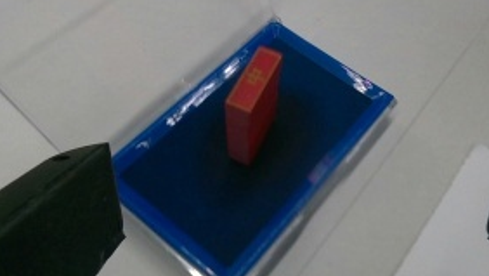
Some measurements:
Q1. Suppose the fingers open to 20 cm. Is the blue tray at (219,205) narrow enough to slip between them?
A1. yes

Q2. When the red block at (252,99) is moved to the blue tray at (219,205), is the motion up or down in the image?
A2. down

